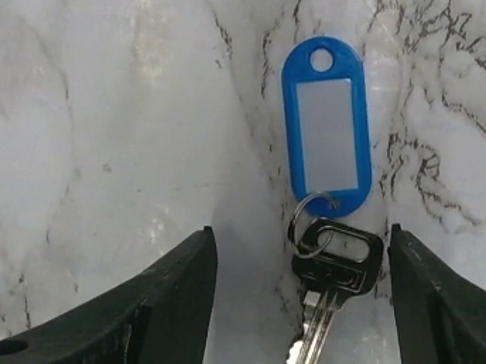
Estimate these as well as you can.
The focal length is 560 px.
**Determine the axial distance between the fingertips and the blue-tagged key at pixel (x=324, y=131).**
~1.0 in

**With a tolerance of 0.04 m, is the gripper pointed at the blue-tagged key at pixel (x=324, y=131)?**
yep

